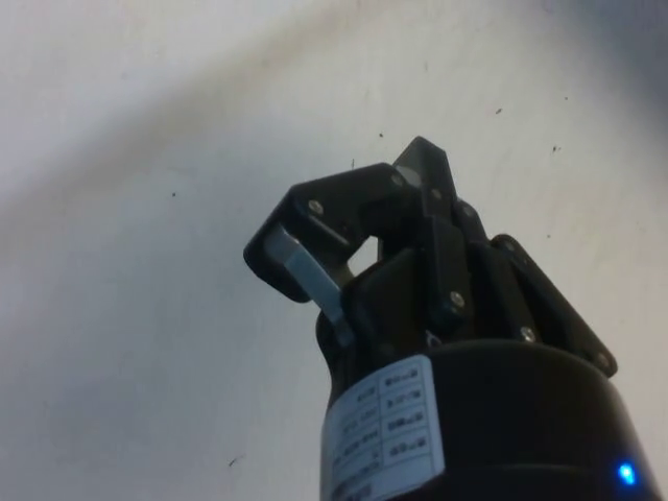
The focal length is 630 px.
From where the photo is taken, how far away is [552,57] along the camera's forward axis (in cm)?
37.9

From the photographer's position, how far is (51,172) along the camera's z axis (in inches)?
15.66

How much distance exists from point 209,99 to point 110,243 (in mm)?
117

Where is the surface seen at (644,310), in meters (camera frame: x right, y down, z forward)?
(0.216, 0.034, 0.449)

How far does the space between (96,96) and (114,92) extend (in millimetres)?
11

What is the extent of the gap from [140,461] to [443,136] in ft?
1.075

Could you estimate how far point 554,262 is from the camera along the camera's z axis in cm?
43.2

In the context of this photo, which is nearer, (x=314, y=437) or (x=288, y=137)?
(x=288, y=137)

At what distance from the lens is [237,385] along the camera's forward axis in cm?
46.2

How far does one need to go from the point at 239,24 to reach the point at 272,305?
0.181 m

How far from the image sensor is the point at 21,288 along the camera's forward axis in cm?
42.8

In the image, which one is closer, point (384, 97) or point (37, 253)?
point (384, 97)

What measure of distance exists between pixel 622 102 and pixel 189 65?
262 mm

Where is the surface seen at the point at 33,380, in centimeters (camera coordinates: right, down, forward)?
(-21.5, 8.5, 45.6)

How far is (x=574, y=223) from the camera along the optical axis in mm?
422

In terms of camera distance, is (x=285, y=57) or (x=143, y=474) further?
(x=143, y=474)

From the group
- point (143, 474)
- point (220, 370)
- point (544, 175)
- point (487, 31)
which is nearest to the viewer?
point (487, 31)

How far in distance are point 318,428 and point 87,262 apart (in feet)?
0.671

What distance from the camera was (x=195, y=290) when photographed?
43.2 cm

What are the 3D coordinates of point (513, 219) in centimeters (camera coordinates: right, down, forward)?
(11.6, -2.8, 41.9)

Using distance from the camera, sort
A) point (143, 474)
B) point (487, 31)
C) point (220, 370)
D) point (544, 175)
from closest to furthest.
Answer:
point (487, 31), point (544, 175), point (220, 370), point (143, 474)

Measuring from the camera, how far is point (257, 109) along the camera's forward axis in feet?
1.265

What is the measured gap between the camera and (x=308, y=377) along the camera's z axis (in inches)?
18.17
